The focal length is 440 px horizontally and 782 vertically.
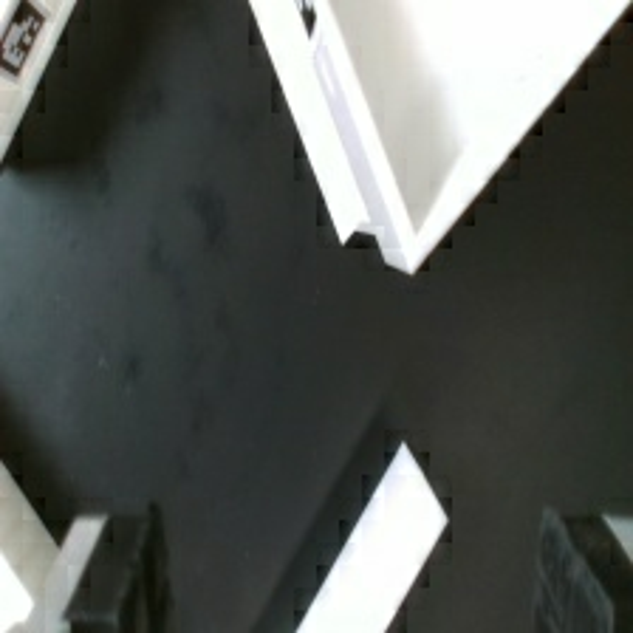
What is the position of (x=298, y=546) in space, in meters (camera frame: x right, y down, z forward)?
(-0.013, 0.074, 0.249)

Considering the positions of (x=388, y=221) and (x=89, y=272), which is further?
(x=89, y=272)

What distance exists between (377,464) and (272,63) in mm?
135

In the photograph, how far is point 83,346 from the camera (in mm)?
229

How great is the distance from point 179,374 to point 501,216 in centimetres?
18.3

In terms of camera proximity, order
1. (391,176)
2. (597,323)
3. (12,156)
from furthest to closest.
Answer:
(597,323) > (12,156) > (391,176)

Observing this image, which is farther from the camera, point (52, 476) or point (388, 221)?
point (52, 476)

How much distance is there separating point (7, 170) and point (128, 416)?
89 mm

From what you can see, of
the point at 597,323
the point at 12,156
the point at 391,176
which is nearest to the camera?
the point at 391,176

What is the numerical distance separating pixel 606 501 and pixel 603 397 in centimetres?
3.7

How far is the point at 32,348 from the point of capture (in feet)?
0.742

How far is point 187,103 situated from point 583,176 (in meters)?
0.220

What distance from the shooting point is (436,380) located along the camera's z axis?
0.252 m

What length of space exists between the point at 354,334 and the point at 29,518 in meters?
0.174

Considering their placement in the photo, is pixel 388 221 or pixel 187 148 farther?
pixel 187 148

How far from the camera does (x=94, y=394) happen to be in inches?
9.10

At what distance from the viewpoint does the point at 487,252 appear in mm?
251

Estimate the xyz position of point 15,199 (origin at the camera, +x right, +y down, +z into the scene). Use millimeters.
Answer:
(-151, -31, 221)

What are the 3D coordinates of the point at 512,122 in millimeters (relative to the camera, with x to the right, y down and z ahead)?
(54, -30, 127)

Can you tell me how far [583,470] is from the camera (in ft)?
0.878

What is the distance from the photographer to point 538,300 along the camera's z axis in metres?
0.257

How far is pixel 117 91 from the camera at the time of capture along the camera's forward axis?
8.78 inches

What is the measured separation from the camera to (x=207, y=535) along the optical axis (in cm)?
24.2
